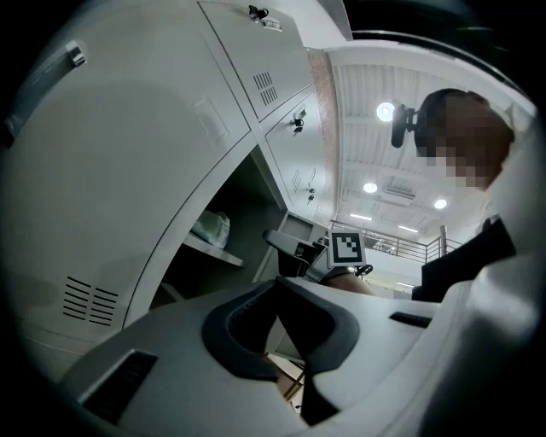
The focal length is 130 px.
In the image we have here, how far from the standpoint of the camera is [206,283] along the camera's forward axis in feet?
1.311

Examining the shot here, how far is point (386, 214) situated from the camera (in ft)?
14.681

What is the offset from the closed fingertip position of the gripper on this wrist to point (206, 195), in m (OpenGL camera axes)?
(-0.111, 0.088, -0.068)

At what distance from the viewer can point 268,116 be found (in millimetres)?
240

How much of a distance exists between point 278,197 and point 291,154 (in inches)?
5.49

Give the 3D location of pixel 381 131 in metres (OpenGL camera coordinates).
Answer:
(2.820, 2.297, -2.409)

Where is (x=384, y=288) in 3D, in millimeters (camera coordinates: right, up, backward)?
(3309, -2146, -2887)

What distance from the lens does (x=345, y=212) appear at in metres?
5.724

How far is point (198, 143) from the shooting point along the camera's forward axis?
14.4cm

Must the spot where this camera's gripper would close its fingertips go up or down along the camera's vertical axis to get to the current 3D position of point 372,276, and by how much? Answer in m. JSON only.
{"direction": "down", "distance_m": 1.911}

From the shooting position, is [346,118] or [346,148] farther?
[346,148]

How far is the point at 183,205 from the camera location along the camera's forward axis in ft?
0.499

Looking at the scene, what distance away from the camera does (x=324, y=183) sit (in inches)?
33.20

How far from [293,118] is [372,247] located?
5627 millimetres

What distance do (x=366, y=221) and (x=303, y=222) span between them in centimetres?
624.1

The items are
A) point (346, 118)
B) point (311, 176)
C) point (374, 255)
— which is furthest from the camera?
point (374, 255)

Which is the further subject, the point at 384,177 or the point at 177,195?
the point at 384,177

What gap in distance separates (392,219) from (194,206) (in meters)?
6.752

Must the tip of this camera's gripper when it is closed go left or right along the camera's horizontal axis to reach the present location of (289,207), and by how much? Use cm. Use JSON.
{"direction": "right", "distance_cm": 4.4}

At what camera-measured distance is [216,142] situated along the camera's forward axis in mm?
166

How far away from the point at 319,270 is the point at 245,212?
369mm

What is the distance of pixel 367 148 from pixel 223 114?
459.8 centimetres

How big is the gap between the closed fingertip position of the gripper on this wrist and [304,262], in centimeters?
13.2

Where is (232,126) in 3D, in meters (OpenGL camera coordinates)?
(-0.069, 0.150, -0.179)

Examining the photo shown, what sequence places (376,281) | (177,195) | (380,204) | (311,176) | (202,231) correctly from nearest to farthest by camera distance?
(177,195)
(202,231)
(311,176)
(376,281)
(380,204)

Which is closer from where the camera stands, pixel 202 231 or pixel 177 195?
pixel 177 195

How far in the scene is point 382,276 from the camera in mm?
3353
